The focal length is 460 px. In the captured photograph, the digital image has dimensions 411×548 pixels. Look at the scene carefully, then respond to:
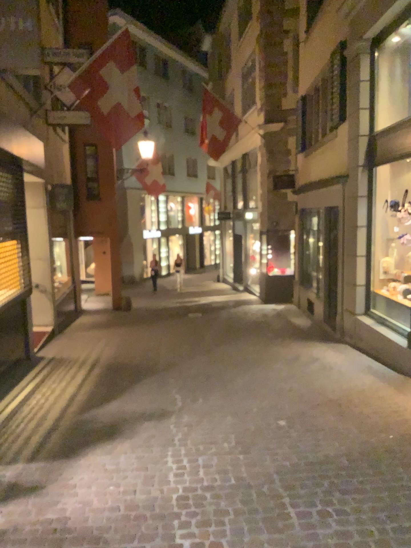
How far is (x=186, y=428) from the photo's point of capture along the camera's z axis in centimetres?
415

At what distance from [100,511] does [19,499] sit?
23.2 inches

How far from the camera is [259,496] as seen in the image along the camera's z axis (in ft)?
9.83

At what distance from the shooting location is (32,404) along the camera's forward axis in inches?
189

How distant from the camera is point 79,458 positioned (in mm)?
3580

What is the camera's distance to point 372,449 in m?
3.62

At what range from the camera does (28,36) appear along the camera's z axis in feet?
13.4

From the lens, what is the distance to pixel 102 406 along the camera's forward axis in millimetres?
4711

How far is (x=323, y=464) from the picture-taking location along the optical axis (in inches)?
134

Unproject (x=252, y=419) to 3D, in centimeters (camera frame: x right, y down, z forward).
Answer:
(45, 142, 431)

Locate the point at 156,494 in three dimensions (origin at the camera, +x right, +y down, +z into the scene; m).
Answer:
(-0.32, 1.49, 3.04)

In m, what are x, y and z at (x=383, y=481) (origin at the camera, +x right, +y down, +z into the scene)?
(1.21, 1.45, 3.13)

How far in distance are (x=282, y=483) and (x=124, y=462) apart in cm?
119

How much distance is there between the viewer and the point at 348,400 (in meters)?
4.72
